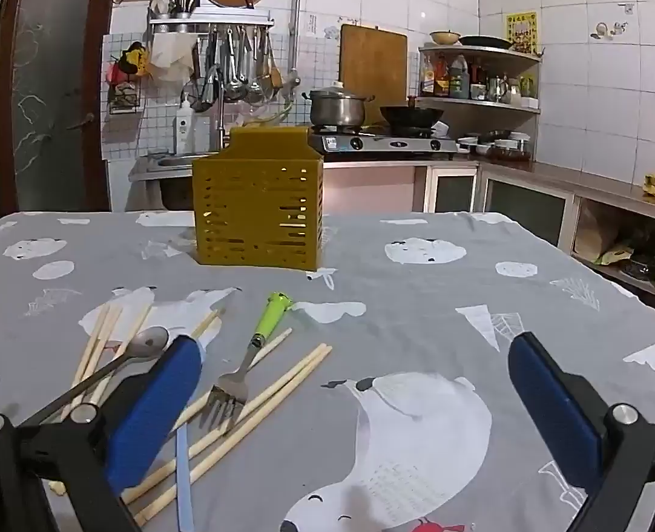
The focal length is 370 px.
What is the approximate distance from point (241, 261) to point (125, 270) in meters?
0.151

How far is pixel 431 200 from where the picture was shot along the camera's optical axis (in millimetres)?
1625

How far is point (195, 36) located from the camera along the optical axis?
134.2cm

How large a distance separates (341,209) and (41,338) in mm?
1317

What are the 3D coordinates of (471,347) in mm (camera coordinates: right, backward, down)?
(119, -291, 71)

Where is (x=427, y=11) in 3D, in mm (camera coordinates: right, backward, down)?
(605, -1852, -1564)

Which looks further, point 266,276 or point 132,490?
point 266,276

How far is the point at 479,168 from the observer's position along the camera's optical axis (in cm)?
165.8

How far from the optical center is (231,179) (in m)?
0.412

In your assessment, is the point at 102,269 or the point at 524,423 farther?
the point at 102,269

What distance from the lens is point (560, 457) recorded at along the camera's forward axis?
2.61 inches

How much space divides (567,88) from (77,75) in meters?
2.557

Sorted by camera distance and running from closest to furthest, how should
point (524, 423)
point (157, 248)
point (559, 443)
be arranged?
point (559, 443) → point (524, 423) → point (157, 248)

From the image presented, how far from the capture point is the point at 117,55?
1315mm

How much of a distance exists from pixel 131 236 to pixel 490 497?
0.558m

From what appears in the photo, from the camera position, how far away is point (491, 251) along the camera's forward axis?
0.500 metres

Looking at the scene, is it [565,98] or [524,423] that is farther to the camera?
[565,98]

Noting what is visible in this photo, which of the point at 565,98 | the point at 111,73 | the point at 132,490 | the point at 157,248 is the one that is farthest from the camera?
the point at 565,98

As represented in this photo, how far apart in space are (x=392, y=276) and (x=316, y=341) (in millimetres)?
152

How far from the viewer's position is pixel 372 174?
150.0 centimetres

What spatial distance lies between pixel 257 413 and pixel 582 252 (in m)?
1.534

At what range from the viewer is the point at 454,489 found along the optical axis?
0.167 metres

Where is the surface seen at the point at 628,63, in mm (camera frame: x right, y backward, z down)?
(1510, -1205, -977)
